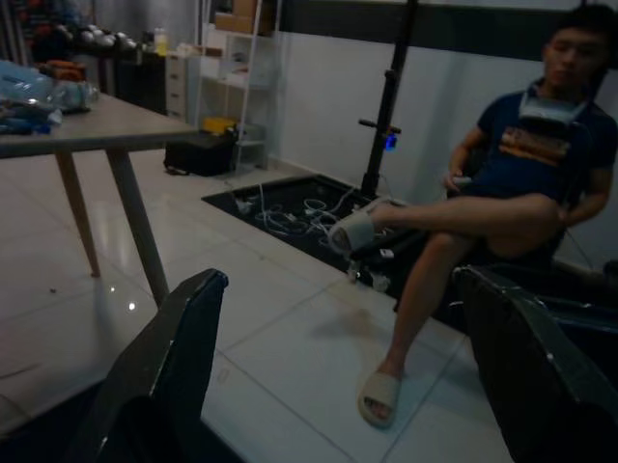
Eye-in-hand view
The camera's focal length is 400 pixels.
Looking at this photo, is the point at (469, 149) farther from the camera than the point at (350, 387)? (Y/N) Y
What distance separates the point at (535, 156) from the point at (575, 205)? Tell me briefly. Around 0.7 feet, point to point.
From where this photo was taken, how far away is the point at (449, 188)? Tell me briefly. 4.7 feet, roughly.
How much distance lies between the point at (449, 188) and the point at (350, 387), point to point? Tell me briefly. Close to 2.5 feet.
What's the range from the camera to the point at (572, 138)? Tell me briefly. 4.0 feet or so.
What's the camera's distance to the point at (565, 35)? Answer in a sentence. The depth is 3.8 feet.
How far does the point at (575, 205) lie from the point of view of this shot? Tell me briefly. About 4.2 feet.
Length of the straight line joining the point at (565, 35) and the point at (469, 149)? Tell me briefly. approx 1.5 feet
